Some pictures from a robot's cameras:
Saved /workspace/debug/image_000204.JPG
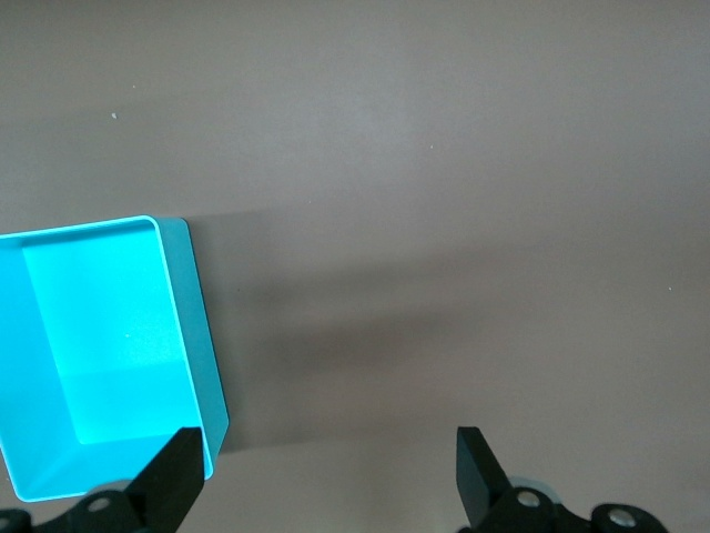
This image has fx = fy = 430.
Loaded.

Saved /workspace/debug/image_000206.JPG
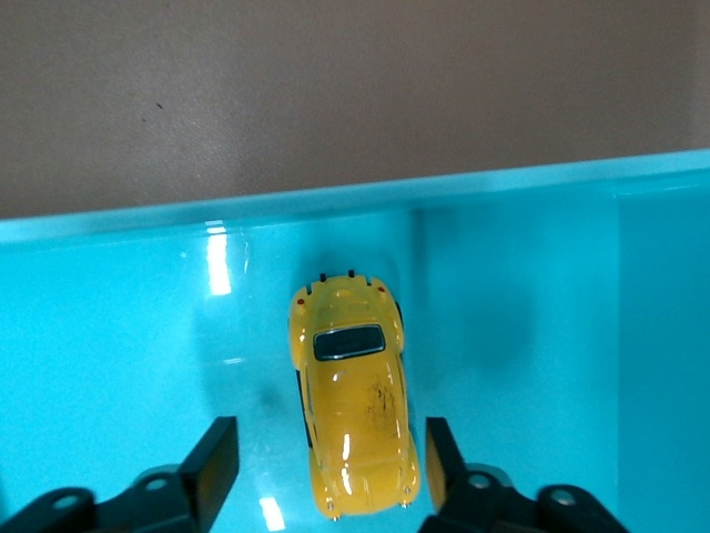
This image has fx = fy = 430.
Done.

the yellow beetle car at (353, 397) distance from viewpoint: 14 cm
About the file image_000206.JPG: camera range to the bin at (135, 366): 18 cm
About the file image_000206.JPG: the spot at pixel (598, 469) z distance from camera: 21 cm
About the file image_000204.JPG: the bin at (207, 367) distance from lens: 55 cm
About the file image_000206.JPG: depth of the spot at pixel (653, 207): 18 cm
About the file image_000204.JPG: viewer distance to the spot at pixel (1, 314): 51 cm
